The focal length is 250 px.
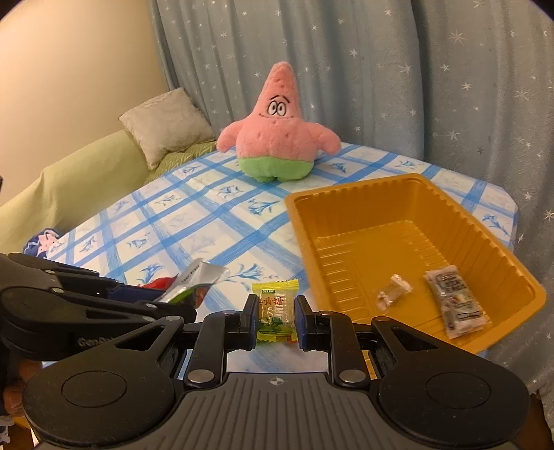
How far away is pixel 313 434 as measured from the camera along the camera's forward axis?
0.127 feet

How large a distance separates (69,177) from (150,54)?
0.930m

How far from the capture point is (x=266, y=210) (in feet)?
1.466

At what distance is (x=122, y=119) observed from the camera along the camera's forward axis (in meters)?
1.166

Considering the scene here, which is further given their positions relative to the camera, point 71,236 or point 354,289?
point 71,236

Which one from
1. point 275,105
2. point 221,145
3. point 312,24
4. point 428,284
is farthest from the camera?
point 312,24

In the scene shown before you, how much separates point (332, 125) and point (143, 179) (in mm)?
1057

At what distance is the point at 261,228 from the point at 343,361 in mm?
353

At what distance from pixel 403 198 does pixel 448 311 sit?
0.192 m

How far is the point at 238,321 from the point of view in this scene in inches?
3.83

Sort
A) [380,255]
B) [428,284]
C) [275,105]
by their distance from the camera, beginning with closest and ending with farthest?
1. [428,284]
2. [380,255]
3. [275,105]

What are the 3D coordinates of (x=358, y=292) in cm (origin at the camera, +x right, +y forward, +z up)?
(9.2, 27.5, -5.9)

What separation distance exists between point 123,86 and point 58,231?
37.44 inches

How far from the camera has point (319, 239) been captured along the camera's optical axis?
1.171 ft

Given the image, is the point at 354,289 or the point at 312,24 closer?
the point at 354,289

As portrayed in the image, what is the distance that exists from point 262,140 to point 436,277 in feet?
1.193

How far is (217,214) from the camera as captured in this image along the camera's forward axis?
1.541ft

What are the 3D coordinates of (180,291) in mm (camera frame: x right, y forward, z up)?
(-75, 189, -40)

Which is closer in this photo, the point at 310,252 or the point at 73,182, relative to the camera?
the point at 310,252

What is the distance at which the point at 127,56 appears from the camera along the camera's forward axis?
3.645ft

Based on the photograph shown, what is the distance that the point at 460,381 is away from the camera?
46 mm

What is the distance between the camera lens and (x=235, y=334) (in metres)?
0.089

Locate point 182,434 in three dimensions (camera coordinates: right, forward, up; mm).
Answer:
(-18, 37, -37)
